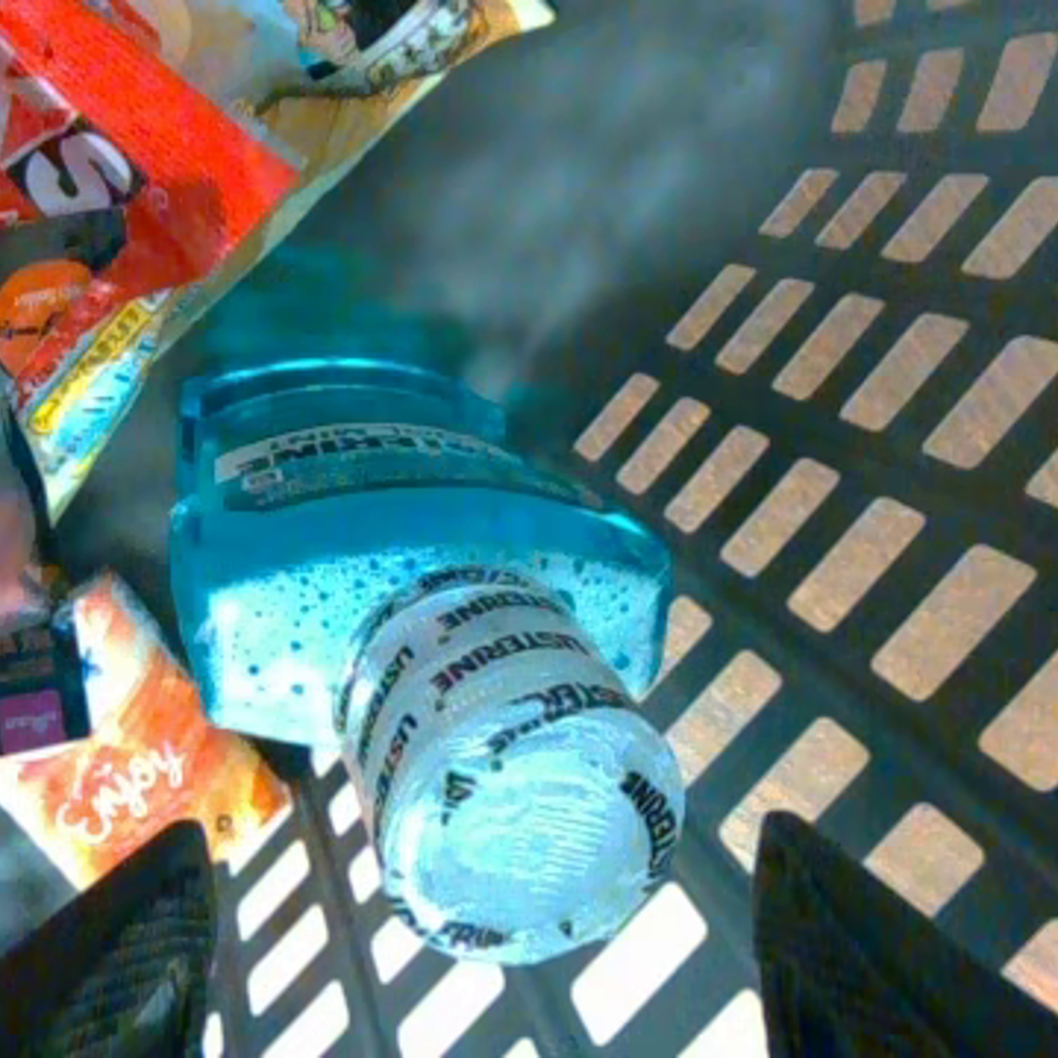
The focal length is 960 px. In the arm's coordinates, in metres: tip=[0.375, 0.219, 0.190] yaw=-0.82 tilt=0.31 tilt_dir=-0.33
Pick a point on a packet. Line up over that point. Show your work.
Packet: at (157, 768)
Going straight down, the gripper lands at: (459, 812)
Error right in the picture ≈ -0.044 m
Error up in the picture ≈ -0.063 m (as if seen from straight overhead; perspective puts the point's pixel above the landing spot)
Picture right, in the arm's axes = (cos(yaw), sin(yaw)) = (cos(-0.82), sin(-0.82)) = (0.682, -0.731)
Picture up, in the arm's axes = (-sin(yaw), cos(yaw)) = (0.731, 0.682)
Move = error right × picture right + error up × picture up = -0.044 × (0.682, -0.731) + (-0.063) × (0.731, 0.682) = (-0.076, -0.011) m
New position = tip + move = (0.375, 0.219) + (-0.076, -0.011) = (0.299, 0.208) m
Length of the move = √((-0.076)² + (-0.011)²) = 0.077 m
Lined up before moving (within 0.02 m)? 0.077 ≥ 0.02, so no
